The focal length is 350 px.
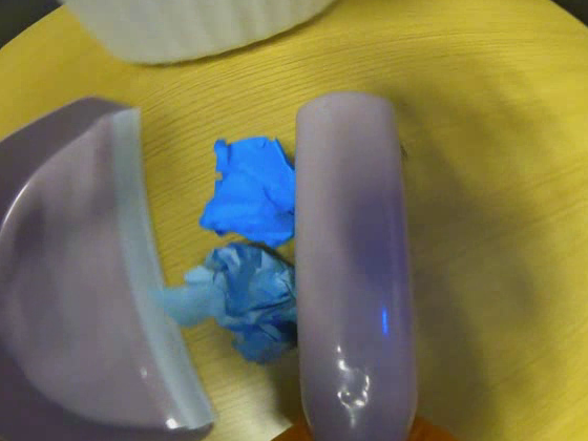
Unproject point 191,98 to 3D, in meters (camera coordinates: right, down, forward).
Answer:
(-0.058, -0.077, 0.168)

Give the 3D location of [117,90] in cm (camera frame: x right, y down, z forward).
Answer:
(-11.7, -9.9, 18.1)

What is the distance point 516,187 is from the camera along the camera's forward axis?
0.14 m

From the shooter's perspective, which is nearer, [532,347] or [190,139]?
[532,347]

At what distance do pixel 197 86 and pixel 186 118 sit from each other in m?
0.02

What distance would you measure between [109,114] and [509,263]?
0.24m

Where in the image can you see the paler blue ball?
(245,300)

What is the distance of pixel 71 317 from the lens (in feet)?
0.49

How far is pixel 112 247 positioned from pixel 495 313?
0.620ft

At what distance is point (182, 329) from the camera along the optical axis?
0.463ft

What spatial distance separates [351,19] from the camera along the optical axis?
0.17m

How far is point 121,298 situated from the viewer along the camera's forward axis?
149mm

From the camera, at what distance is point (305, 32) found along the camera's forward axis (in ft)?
0.56

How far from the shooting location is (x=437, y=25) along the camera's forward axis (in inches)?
6.41

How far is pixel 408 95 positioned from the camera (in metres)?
0.15

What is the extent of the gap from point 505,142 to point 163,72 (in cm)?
19.7

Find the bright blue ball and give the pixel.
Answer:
(252, 189)
